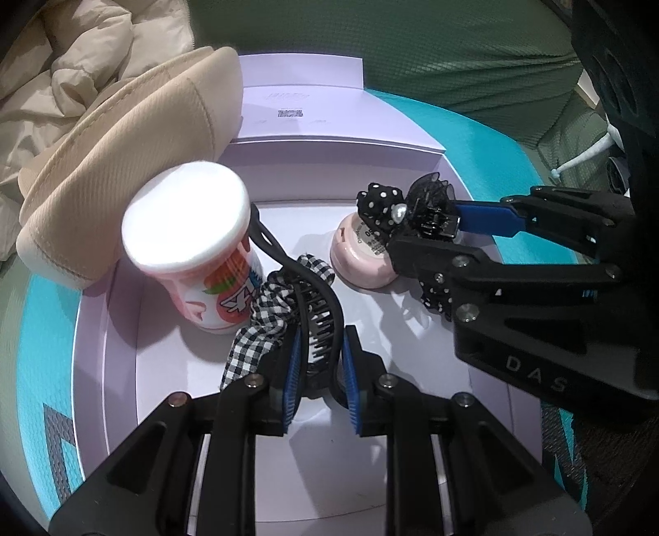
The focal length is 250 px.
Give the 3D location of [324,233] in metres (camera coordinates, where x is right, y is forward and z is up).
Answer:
(0.002, 0.174, 0.022)

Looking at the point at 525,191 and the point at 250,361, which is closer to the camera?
the point at 250,361

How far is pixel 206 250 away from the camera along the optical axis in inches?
2.76

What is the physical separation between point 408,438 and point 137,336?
154mm

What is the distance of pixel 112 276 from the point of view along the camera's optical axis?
0.340 feet

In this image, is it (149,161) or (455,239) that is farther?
(455,239)

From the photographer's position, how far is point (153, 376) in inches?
4.50

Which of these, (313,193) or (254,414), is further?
(313,193)

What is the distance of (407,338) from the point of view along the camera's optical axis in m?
0.146

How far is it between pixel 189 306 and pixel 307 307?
5.3 centimetres

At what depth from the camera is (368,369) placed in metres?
0.085

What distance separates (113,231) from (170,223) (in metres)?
0.030

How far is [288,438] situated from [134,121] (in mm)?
157

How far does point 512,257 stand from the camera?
0.628 ft

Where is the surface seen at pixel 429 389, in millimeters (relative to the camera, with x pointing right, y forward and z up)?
(65, 132, -76)

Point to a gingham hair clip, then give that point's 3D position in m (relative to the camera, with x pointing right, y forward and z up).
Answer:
(305, 297), at (-0.008, 0.118, -0.015)

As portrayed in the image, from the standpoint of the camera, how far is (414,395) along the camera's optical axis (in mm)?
68

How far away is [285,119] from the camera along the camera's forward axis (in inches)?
6.01
